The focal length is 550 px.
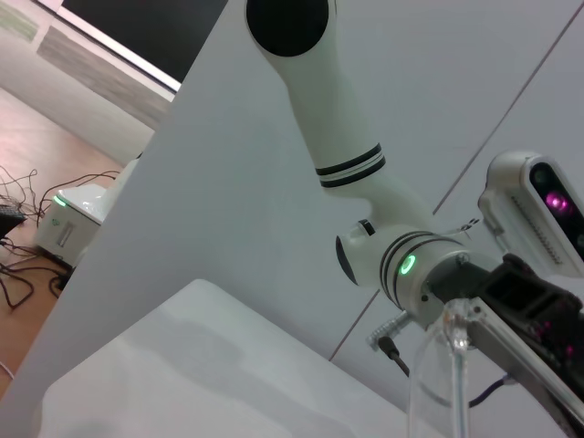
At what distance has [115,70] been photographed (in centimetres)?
543.2

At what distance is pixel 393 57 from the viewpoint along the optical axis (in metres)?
0.728

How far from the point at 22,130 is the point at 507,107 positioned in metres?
3.370

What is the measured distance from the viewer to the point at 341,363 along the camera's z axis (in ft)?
2.612

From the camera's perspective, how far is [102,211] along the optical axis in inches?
89.98

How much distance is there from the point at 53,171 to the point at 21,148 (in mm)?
231

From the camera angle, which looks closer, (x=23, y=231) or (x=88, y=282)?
(x=88, y=282)

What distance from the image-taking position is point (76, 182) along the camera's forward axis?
10.446ft

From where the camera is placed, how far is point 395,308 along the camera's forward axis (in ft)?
2.548

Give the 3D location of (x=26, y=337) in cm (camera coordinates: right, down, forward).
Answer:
(-87.2, 37.1, 178.9)

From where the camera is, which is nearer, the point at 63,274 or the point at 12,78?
the point at 63,274

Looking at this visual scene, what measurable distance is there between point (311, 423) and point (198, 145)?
1.330 ft

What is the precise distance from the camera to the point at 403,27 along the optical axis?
0.721 meters

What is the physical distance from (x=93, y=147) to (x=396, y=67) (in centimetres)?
356.2

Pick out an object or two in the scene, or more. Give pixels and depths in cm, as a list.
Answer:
- wooden floor (55, 137): 365.3 cm
- green light (60, 201): 220.6 cm

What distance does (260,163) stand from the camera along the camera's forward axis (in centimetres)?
77.3

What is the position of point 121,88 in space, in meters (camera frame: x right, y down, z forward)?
(-1.741, -1.319, 5.497)
